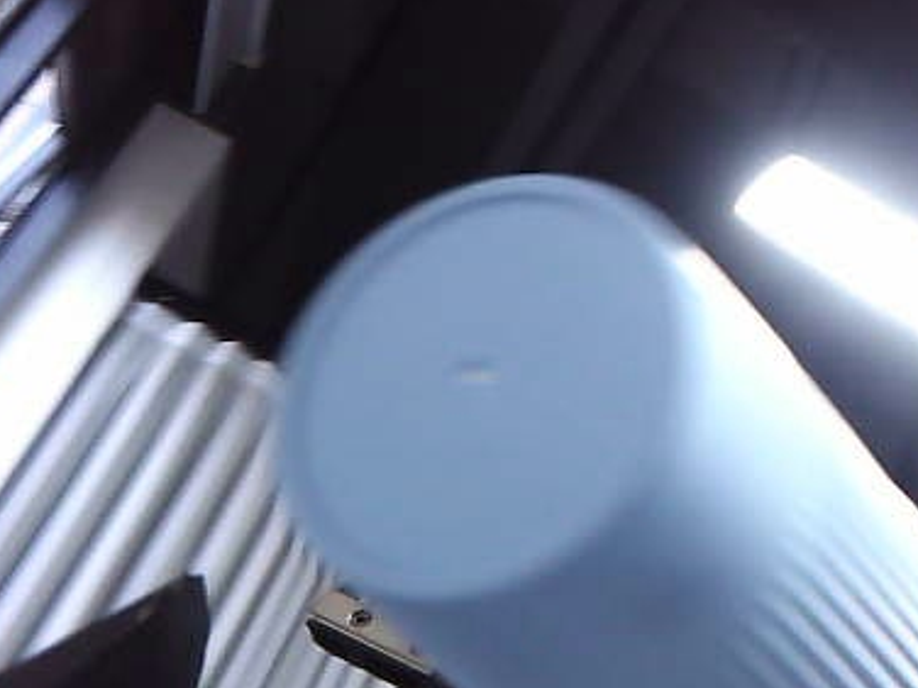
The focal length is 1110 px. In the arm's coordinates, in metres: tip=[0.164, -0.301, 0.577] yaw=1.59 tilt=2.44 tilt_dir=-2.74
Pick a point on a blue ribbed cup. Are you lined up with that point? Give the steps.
Blue ribbed cup: pixel (562, 452)
Spot straight below the gripper: (576, 605)
Gap right in the picture ≈ -0.009 m
Gap up in the picture ≈ 0.001 m
Picture right, in the arm's axes = (cos(yaw), sin(yaw)) = (cos(1.59), sin(1.59)) = (-0.019, 1.000)
Picture up, in the arm's axes = (-sin(yaw), cos(yaw)) = (-1.000, -0.019)
Move = gap right · picture right + gap up · picture up = -0.009 · (-0.019, 1.000) + 0.001 · (-1.000, -0.019) = (-0.001, -0.009) m
New position = tip + move = (0.164, -0.301) + (-0.001, -0.009) = (0.163, -0.310) m
Distance to move = √((-0.001)² + (-0.009)²) = 0.009 m
Lined up (within 0.02 m)? 0.009 < 0.02, so yes
